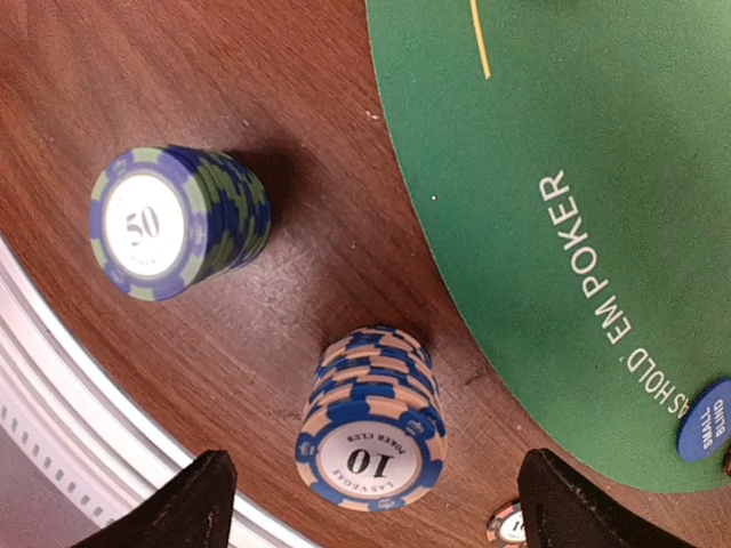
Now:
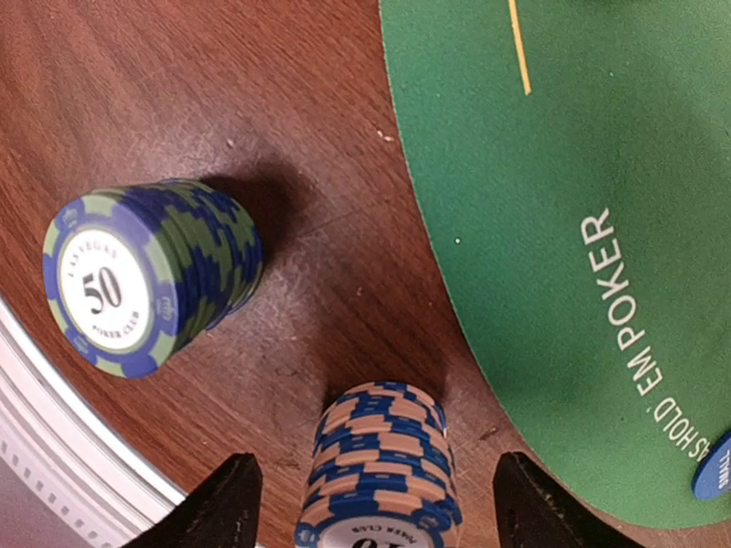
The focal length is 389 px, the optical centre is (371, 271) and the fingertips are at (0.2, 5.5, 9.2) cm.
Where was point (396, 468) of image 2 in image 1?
[384, 378]
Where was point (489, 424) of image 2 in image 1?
[471, 369]
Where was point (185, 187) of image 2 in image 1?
[211, 152]
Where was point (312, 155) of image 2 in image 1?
[313, 132]
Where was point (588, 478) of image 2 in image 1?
[571, 429]
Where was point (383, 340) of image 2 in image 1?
[373, 287]
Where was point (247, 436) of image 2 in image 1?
[252, 387]
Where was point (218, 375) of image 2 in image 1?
[228, 327]
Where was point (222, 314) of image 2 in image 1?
[237, 259]
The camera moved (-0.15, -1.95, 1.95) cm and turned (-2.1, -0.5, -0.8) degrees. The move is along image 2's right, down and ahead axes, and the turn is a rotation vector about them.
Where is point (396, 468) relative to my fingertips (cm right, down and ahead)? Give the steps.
Same point in image 1: (384, 378)
Lens distortion: too large to triangulate
Depth ≈ 7.9 cm
Right of the camera ≈ 0.6 cm
Down from the camera ≈ 4.4 cm
Offset = (right, down, depth) − fingertips = (0.6, 4.4, 7.9) − (0.2, 5.5, 9.2) = (0.4, -1.1, -1.3) cm
If I closed now, would that point be between the fingertips? maybe
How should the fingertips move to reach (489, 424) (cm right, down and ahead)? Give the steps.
Same point in image 1: (471, 369)
Lens distortion: too large to triangulate
Depth ≈ 11.8 cm
Right of the camera ≈ 3.9 cm
Down from the camera ≈ 5.1 cm
Offset = (right, down, depth) − fingertips = (3.9, 5.1, 11.8) − (0.2, 5.5, 9.2) = (3.7, -0.4, 2.6) cm
If I closed now, would that point be between the fingertips? no
